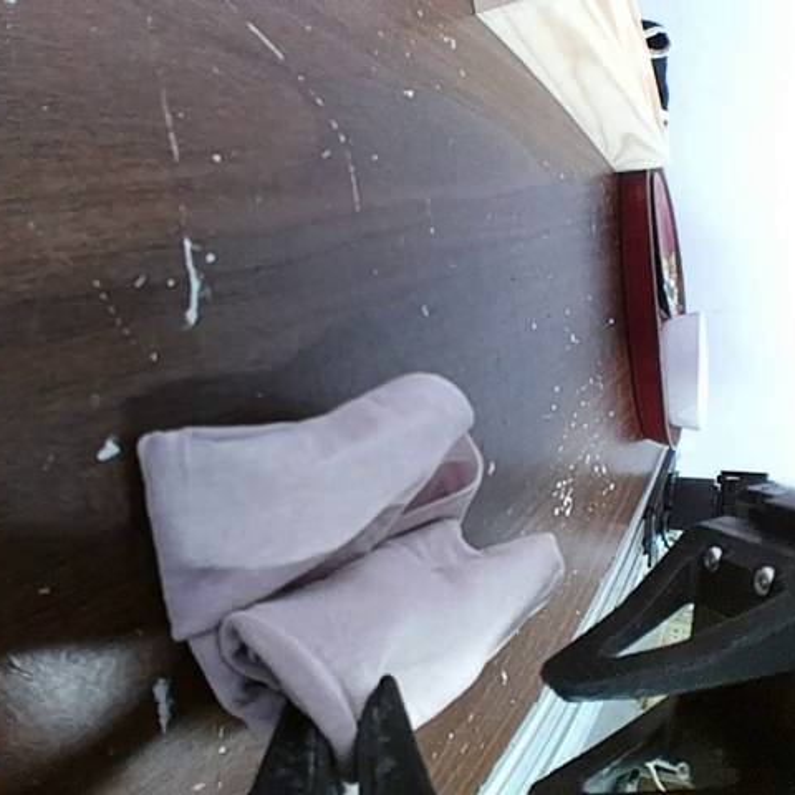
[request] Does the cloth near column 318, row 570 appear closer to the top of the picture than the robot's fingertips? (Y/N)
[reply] Y.
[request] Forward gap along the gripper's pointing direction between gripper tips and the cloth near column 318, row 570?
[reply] 0.019 metres.
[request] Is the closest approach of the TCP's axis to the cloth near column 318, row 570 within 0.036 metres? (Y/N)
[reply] Y.
